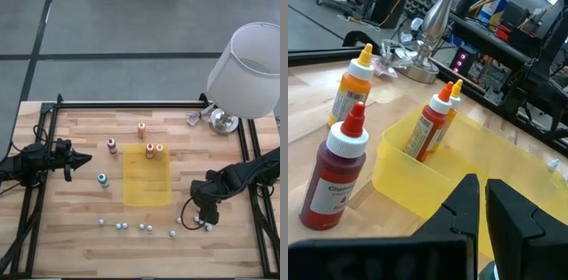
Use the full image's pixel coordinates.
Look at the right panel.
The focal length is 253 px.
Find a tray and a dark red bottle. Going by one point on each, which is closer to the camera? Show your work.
Tray: pixel (467, 166), depth ≈ 44.5 cm
Dark red bottle: pixel (336, 175), depth ≈ 19.3 cm
Depths: 19.3 < 44.5
Closer: dark red bottle
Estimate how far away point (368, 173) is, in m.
0.31
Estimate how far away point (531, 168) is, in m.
0.43
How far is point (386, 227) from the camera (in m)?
0.26
